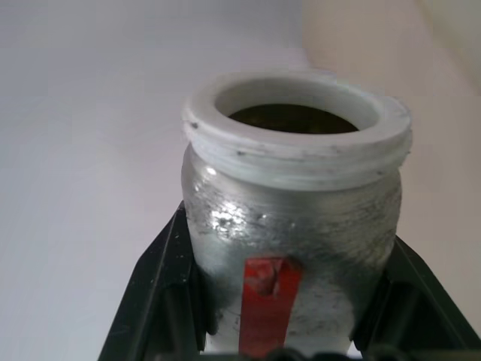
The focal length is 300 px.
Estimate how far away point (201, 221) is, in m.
0.059
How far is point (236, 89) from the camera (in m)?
0.063
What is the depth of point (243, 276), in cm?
5.7
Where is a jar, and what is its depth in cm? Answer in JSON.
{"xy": [308, 197], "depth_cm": 5.2}
